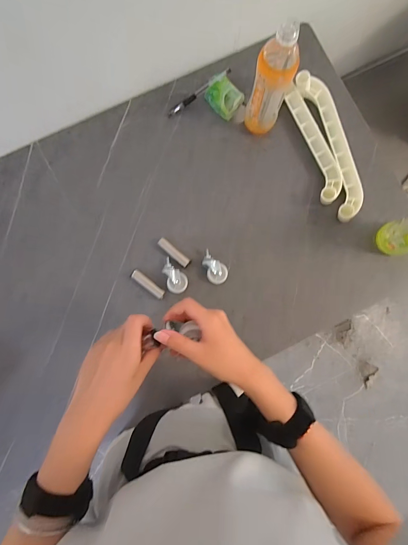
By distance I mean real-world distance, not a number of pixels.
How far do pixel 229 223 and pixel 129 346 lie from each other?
354 millimetres

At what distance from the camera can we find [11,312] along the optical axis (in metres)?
0.570

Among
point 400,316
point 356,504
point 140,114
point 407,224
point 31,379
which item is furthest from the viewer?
point 400,316

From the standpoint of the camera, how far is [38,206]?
0.594 m

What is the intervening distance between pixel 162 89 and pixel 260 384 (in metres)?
0.607

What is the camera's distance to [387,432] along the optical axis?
1.235 meters

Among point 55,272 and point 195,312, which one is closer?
point 195,312

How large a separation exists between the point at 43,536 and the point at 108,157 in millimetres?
582

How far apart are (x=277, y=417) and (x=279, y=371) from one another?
1.000 meters

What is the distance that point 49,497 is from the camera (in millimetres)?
283

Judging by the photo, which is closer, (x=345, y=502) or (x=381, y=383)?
(x=345, y=502)

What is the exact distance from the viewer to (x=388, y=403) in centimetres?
126.2

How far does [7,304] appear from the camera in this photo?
57.1 centimetres

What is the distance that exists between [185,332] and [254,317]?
25.9 cm

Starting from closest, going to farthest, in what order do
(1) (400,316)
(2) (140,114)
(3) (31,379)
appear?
(3) (31,379) < (2) (140,114) < (1) (400,316)

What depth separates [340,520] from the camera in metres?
0.307

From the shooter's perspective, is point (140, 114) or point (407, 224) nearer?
point (407, 224)

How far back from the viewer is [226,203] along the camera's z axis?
59.8 centimetres

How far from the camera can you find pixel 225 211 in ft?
1.955

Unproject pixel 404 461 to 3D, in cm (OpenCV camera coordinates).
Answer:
(82.7, 78.0, 121.6)

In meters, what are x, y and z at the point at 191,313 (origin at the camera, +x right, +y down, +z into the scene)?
(-0.014, 0.046, 0.337)

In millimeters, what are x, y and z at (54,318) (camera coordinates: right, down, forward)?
(-289, 88, 569)

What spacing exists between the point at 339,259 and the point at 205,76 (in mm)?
476
